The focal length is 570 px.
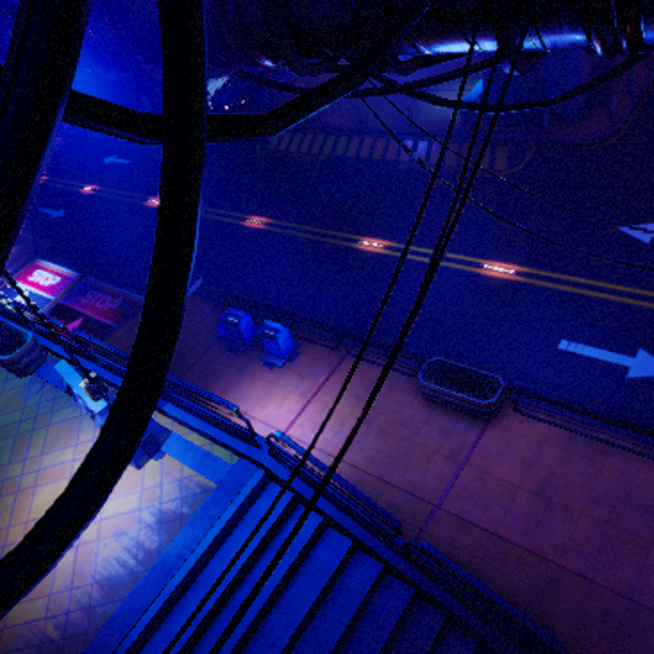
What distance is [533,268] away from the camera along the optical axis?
19.9 meters

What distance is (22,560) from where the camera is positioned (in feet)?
7.70

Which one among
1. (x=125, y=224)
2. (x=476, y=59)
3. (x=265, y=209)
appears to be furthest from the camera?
(x=476, y=59)

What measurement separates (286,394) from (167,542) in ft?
26.9

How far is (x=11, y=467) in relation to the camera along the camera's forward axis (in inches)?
496

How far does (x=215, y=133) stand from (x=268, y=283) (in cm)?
2010

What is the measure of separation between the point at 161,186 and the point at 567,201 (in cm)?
2191

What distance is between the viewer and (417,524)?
14.1m

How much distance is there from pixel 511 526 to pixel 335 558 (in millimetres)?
5122

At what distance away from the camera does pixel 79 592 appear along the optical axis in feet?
32.7

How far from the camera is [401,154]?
1076 inches

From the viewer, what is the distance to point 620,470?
1405 centimetres

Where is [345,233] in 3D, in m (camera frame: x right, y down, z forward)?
(0.64, -3.80, 23.97)

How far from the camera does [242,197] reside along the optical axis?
2826 cm

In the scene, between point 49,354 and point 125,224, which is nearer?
point 49,354

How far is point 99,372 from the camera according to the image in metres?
13.8

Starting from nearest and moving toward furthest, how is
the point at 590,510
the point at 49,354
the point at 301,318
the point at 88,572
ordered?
the point at 88,572 < the point at 590,510 < the point at 49,354 < the point at 301,318

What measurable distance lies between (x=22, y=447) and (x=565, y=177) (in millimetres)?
20910

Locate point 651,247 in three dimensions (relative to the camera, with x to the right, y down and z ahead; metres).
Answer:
(10.09, -2.44, 19.34)

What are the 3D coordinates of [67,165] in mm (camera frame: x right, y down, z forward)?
(-17588, -10787, 37398)

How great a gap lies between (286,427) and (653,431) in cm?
927

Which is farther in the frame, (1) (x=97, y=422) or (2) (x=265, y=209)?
(2) (x=265, y=209)

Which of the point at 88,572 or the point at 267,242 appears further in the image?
the point at 267,242
